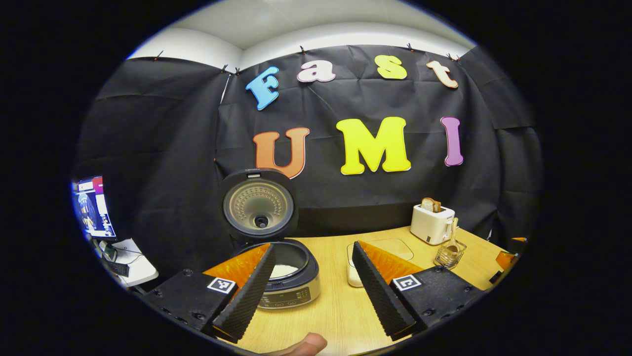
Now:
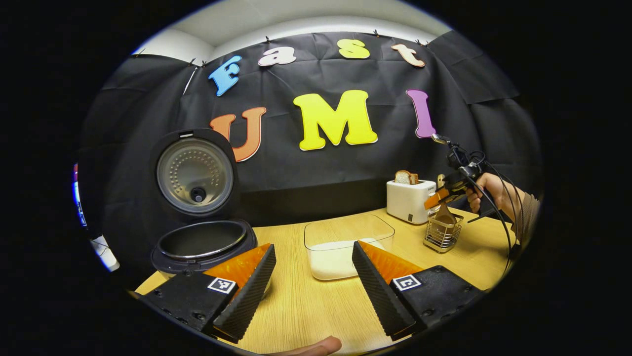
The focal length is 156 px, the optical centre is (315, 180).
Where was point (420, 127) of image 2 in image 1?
[450, 156]
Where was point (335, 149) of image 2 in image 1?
[372, 174]
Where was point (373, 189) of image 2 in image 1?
[402, 211]
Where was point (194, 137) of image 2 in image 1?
[261, 177]
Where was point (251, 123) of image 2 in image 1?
[295, 143]
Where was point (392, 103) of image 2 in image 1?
[427, 130]
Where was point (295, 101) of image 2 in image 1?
[338, 125]
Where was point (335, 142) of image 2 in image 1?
[373, 169]
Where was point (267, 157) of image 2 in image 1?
[311, 178]
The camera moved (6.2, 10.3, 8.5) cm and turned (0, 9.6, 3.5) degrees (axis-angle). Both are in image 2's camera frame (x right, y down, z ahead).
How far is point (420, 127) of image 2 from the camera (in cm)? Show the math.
Same point in image 1: (450, 156)
Lens distortion: too large to triangulate
Depth by eye ≈ 56.2 cm
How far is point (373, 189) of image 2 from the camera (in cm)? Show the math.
Same point in image 1: (402, 211)
Lens distortion: too large to triangulate
Depth by eye ≈ 64.0 cm
